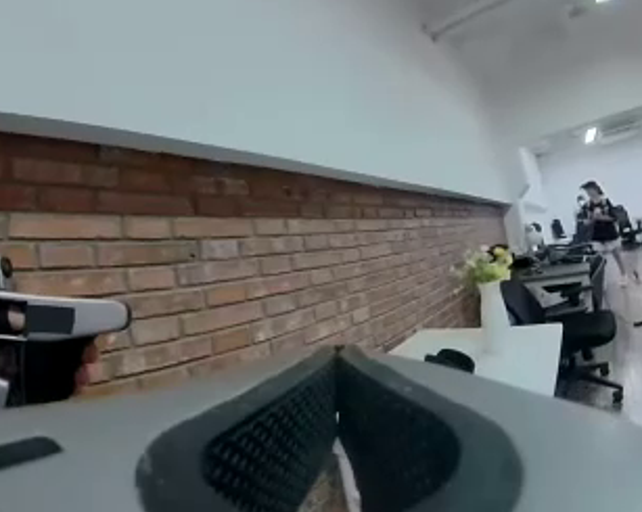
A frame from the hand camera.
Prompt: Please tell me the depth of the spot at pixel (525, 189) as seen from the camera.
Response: 313 centimeters

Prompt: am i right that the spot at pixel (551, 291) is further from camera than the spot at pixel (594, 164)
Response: no

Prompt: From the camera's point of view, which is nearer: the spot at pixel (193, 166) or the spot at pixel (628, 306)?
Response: the spot at pixel (193, 166)

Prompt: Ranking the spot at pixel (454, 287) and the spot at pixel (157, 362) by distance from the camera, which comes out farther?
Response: the spot at pixel (454, 287)

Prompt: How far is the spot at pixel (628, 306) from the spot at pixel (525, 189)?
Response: 178 centimeters

